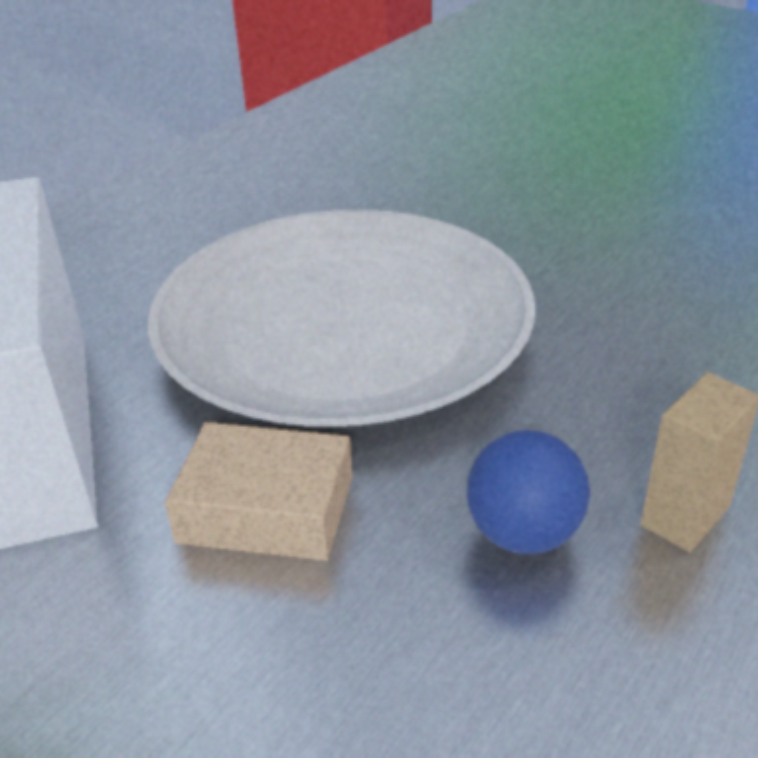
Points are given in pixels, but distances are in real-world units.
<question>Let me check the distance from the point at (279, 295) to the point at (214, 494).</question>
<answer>15.5 cm</answer>
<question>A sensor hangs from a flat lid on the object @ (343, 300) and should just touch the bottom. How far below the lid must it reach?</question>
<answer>1.2 cm</answer>
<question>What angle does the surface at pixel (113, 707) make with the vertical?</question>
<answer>90 degrees</answer>
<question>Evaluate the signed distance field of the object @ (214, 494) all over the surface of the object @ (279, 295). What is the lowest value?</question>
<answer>1.2 cm</answer>
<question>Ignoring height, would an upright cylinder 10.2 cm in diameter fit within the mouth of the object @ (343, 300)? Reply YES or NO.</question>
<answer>YES</answer>
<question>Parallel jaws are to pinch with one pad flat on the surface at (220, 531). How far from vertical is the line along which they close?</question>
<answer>90 degrees</answer>
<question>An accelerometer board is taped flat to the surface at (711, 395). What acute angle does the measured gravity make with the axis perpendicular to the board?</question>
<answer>0 degrees</answer>
